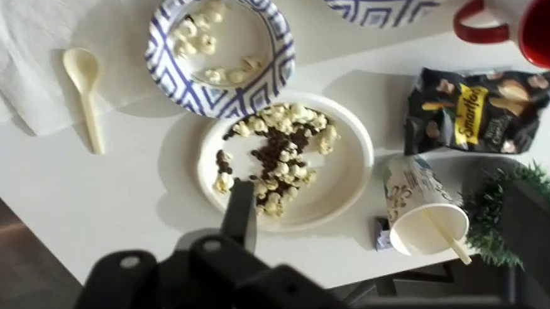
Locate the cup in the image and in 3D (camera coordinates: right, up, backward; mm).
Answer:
(412, 192), at (157, -43, -522)

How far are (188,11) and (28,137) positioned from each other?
0.258 meters

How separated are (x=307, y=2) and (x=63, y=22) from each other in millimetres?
251

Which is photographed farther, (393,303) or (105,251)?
(105,251)

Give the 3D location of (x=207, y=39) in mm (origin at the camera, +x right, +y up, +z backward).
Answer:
(-70, 121, -485)

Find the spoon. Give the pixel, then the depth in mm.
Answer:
(86, 93), 522 mm

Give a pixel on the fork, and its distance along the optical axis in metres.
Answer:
(447, 235), 0.533 metres

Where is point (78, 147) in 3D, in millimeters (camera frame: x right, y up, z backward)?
(-240, 9, -575)

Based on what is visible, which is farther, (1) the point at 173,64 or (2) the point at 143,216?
(2) the point at 143,216

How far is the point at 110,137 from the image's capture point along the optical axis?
1.863 feet

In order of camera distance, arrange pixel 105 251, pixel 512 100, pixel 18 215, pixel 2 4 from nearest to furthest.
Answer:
1. pixel 2 4
2. pixel 512 100
3. pixel 18 215
4. pixel 105 251

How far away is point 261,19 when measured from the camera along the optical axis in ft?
1.572

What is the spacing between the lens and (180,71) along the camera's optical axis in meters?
0.508

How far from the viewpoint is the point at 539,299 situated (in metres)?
1.208

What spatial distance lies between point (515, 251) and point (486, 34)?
376 millimetres

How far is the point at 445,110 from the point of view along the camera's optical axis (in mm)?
528

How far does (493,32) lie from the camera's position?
458mm

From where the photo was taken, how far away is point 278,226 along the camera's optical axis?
2.103 feet

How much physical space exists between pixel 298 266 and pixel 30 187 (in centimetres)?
39.0

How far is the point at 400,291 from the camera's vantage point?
172.0 centimetres
